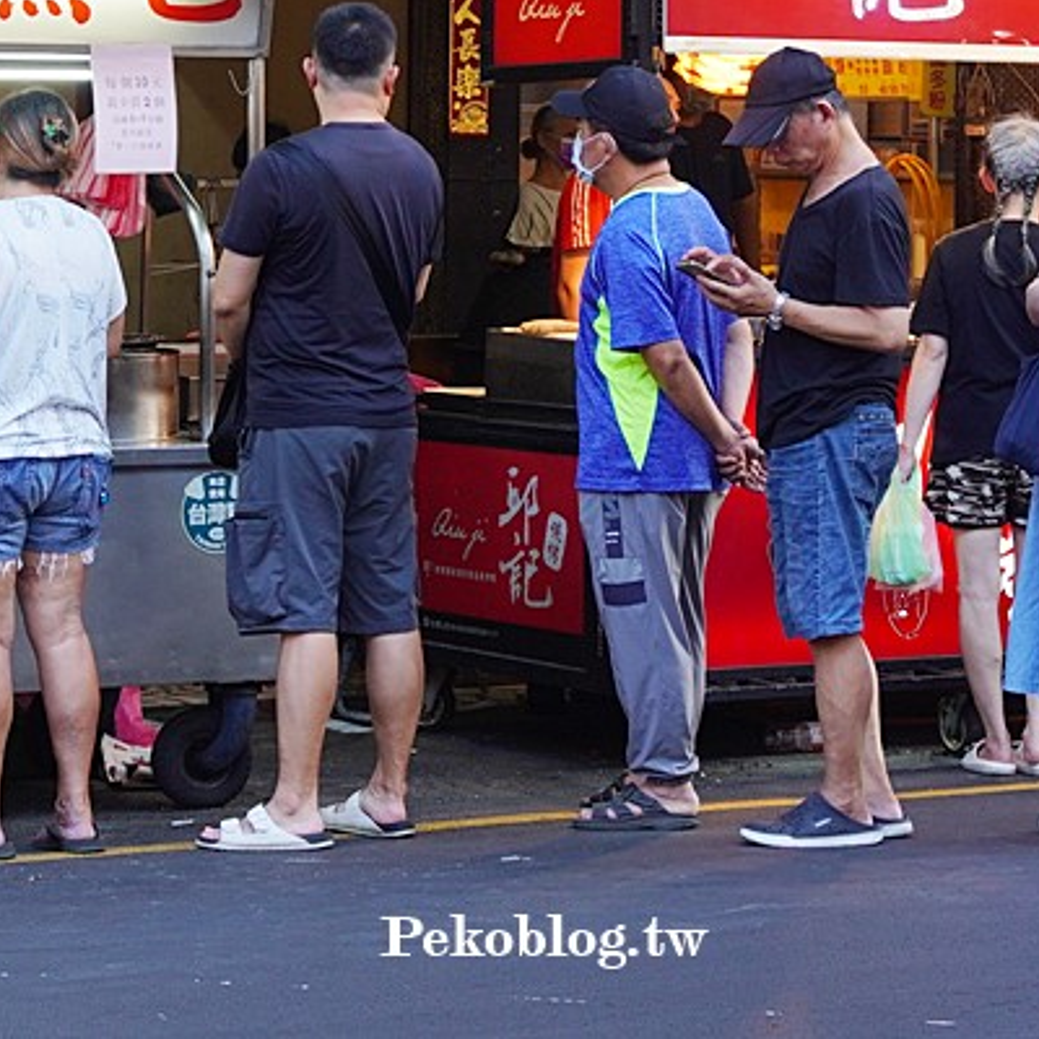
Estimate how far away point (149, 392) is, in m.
9.49
